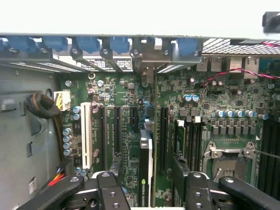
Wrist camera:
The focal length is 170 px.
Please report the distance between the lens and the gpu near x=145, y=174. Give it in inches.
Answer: 6.6
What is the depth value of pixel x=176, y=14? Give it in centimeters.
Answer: 7.5
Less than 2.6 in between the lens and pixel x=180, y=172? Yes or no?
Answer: no
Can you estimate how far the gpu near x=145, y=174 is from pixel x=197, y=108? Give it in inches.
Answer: 4.6
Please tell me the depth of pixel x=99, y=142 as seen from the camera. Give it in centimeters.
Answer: 23.4
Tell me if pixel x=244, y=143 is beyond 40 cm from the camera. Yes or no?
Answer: no
